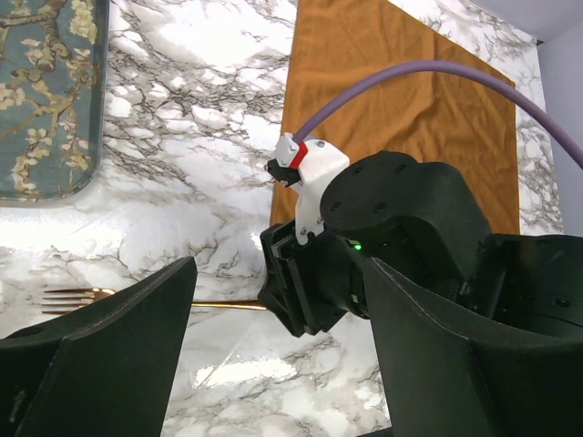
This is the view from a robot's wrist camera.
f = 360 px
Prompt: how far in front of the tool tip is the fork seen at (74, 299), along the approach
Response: Around 6.6 cm to go.

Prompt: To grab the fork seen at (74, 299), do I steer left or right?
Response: Looks like left.

